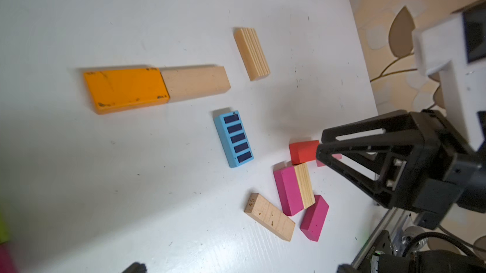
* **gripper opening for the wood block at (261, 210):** 1 inch
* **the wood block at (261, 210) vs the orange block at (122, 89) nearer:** the orange block
